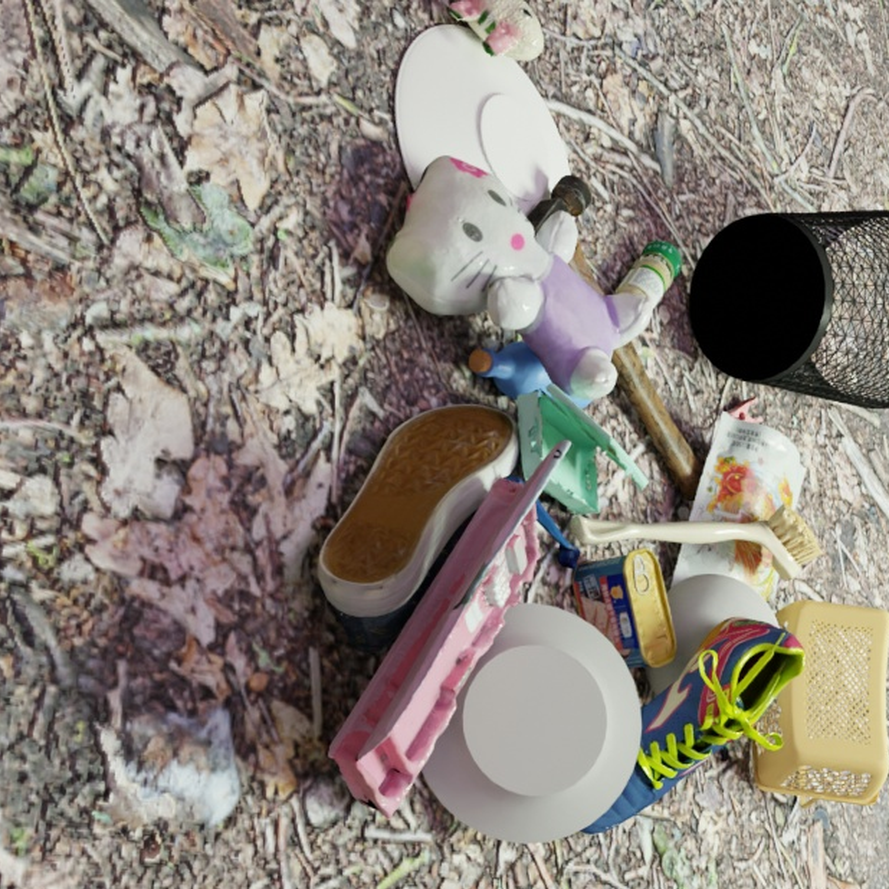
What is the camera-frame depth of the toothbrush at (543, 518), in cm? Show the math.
Edge pixels: (509, 476), (577, 566)
True span across the line of sight ≈ 8.8 cm
Span in pixels = sqrt((577 - 509)^2 + (566 - 476)^2) = 113 px
Focal length ≈ 1320 px
Distance = focal length * true span / span in pixels = 1320 * 8.8 / 113 = 102.8 cm
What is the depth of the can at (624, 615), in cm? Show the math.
Edge pixels: (632, 550), (632, 668)
True span across the line of sight ≈ 9.9 cm
Span in pixels = 668 - 550 = 118 px
Distance = focal length * true span / span in pixels = 1320 * 9.9 / 118 = 110.7 cm
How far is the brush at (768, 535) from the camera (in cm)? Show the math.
Edge pixels: (572, 518), (816, 557)
True span across the line of sight ≈ 21.9 cm
Span in pixels = sqrt((816 - 572)^2 + (557 - 518)^2) = 247 px
Distance = focal length * true span / span in pixels = 1320 * 21.9 / 247 = 117.0 cm
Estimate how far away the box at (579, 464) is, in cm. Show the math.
Edge pixels: (538, 389), (641, 489)
True span across the line of sight ≈ 11.3 cm
Span in pixels = sqrt((641 - 538)^2 + (489 - 389)^2) = 144 px
Distance = focal length * true span / span in pixels = 1320 * 11.3 / 144 = 103.6 cm
